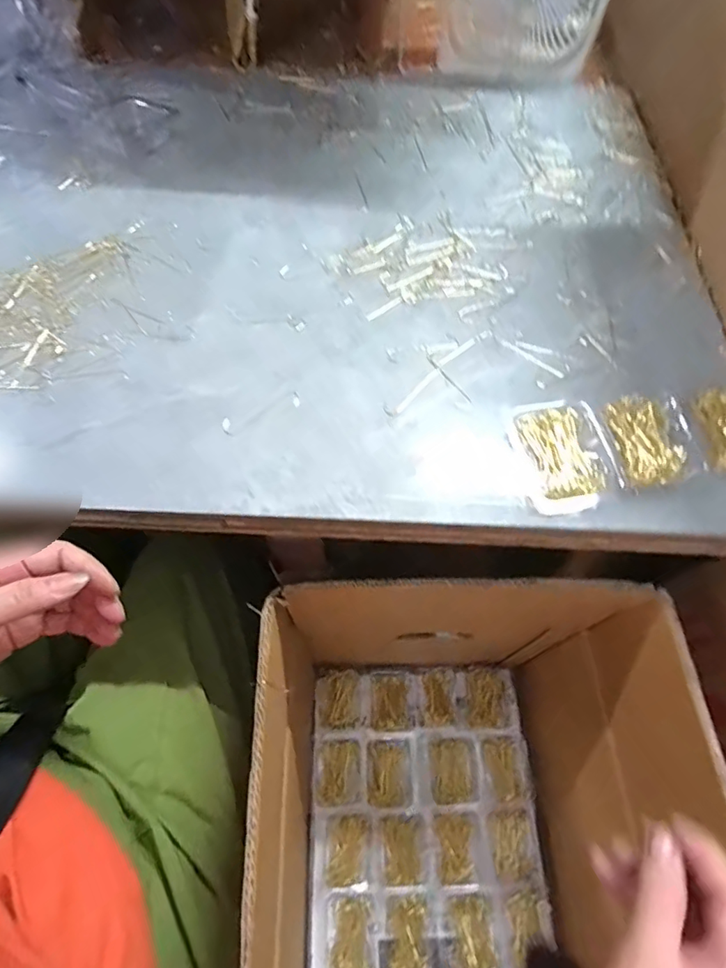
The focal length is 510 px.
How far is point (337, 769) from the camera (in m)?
0.653
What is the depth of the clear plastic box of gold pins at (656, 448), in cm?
37.4
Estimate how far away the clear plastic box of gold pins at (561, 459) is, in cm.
37.0
